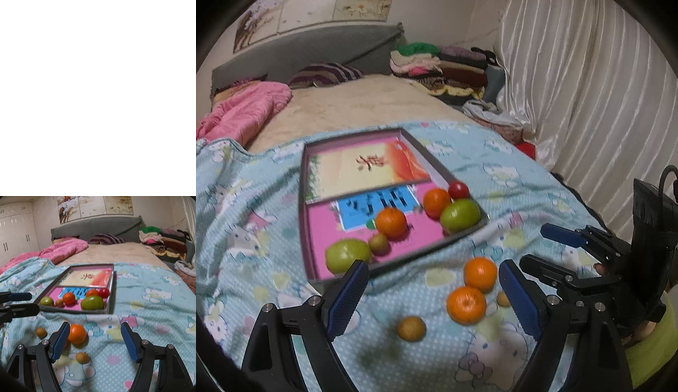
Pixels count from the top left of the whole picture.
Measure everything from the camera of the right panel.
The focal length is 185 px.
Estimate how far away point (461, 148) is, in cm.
43.5
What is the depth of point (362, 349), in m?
0.124
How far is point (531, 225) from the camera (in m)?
0.271
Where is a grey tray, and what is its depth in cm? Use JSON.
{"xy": [431, 247], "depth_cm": 19.2}
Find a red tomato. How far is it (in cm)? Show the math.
Location: (459, 189)
Opposite edges: (448, 191), (468, 188)
Size in the image = √((468 − 448)² + (191 − 188)²) = 20 px
Actual size ≈ 2.9 cm
Depth = focal length × actual size ÷ size in the image = 185 × 2.9 ÷ 20 = 26.8 cm
